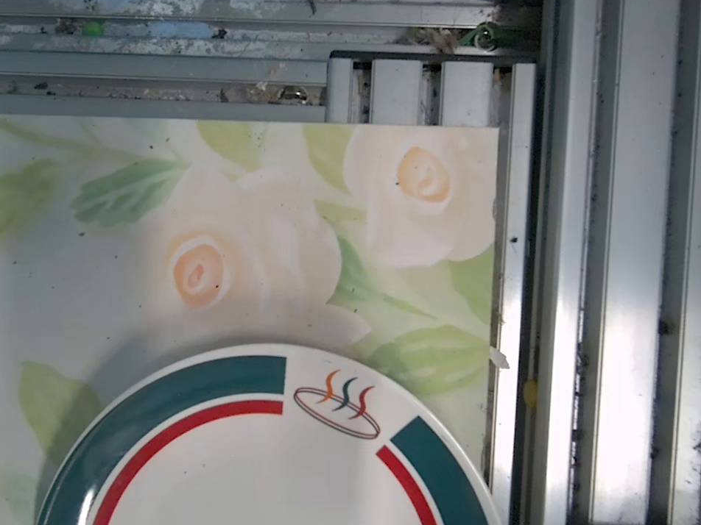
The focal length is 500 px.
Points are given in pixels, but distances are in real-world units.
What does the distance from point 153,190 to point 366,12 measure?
12.2 centimetres

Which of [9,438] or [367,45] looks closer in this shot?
[9,438]

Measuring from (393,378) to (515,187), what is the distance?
0.091 metres

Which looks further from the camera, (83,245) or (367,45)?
(367,45)

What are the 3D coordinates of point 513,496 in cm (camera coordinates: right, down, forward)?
(6.9, 9.5, 21.3)

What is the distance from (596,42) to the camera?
20.8cm

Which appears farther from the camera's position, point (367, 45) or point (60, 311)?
point (367, 45)

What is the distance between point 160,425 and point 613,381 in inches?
6.93

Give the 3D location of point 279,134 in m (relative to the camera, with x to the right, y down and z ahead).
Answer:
(-0.029, -0.047, 0.202)

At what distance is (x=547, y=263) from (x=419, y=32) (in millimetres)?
111

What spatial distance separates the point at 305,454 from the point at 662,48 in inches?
7.80

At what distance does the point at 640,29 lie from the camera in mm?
206

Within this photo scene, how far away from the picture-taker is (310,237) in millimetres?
199

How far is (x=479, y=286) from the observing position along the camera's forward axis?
0.657ft

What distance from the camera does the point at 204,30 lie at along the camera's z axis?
233 mm

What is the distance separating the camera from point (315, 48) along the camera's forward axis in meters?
0.231

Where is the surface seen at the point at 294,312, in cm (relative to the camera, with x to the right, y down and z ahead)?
(-2.3, 2.0, 19.7)

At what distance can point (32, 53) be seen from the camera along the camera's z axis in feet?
0.736

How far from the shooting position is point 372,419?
0.184m

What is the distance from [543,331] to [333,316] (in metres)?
0.085

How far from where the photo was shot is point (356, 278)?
0.652 ft
